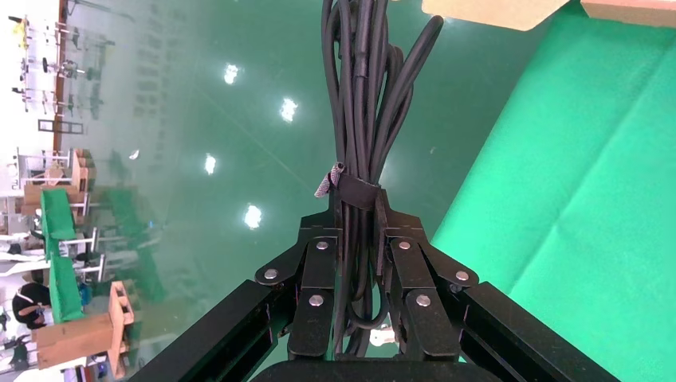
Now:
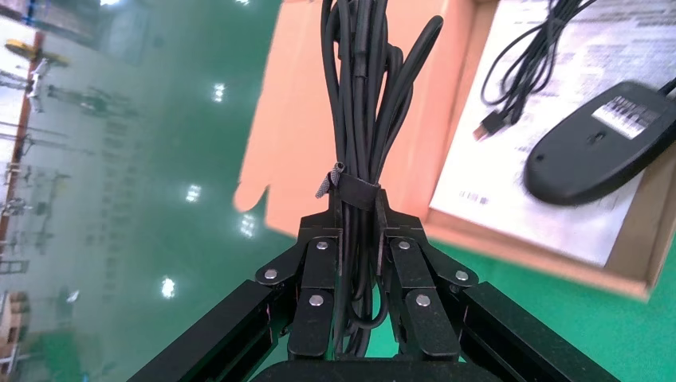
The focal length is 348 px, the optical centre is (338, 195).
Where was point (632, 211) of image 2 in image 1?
out of view
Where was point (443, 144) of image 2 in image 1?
out of view
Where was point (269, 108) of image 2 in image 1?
out of view
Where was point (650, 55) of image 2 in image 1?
out of view
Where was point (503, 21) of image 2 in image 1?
out of view
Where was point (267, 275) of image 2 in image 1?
on the gripper
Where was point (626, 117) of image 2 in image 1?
out of view
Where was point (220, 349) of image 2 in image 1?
on the gripper
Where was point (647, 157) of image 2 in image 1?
out of view
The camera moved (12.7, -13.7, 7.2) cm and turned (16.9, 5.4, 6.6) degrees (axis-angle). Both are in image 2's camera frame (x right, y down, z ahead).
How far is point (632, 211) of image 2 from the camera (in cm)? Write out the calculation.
Match in image 1: out of view, so can't triangulate
Estimated depth ≈ 24.0 cm
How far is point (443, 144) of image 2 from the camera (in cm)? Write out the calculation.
Match in image 1: out of view, so can't triangulate
Estimated depth ≈ 33.4 cm
